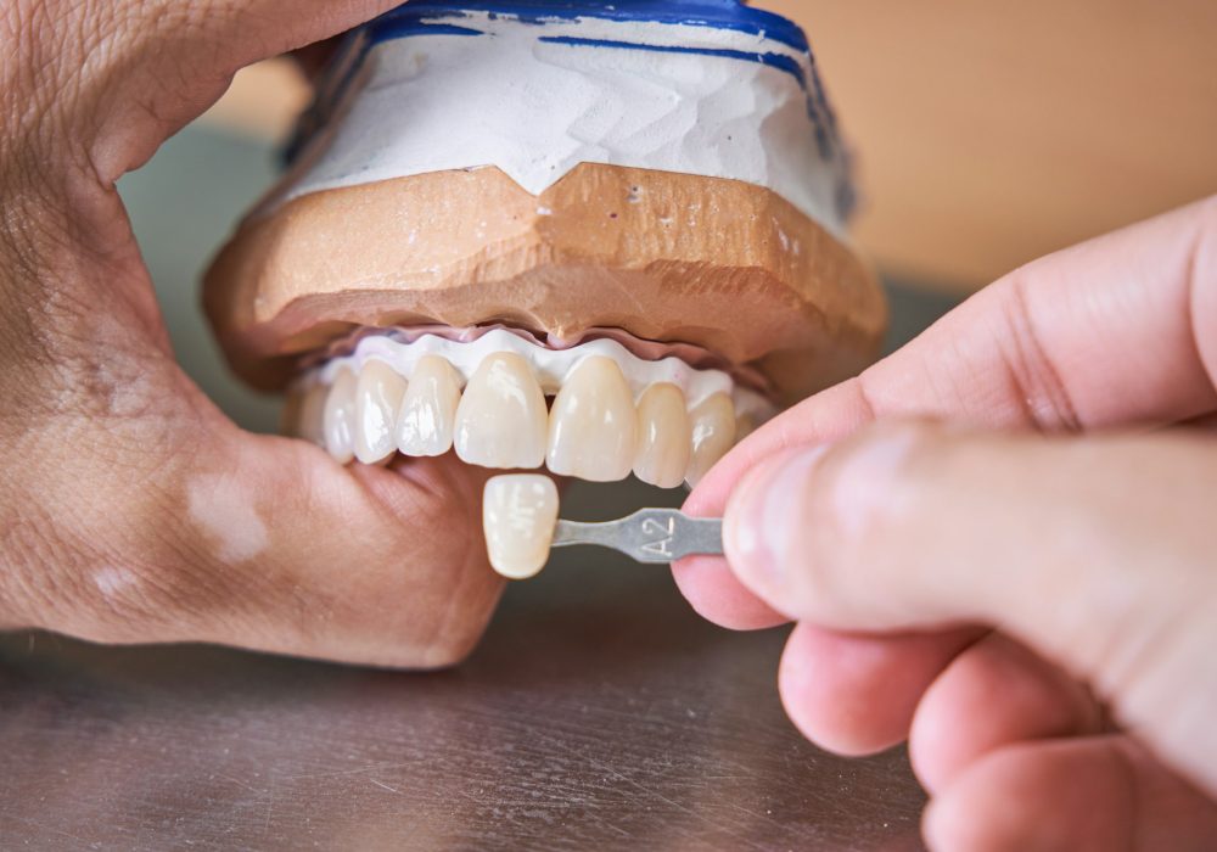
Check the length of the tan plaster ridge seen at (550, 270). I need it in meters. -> Looks like 0.064 m.
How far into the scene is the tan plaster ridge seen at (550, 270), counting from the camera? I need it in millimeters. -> Depth: 175 mm.
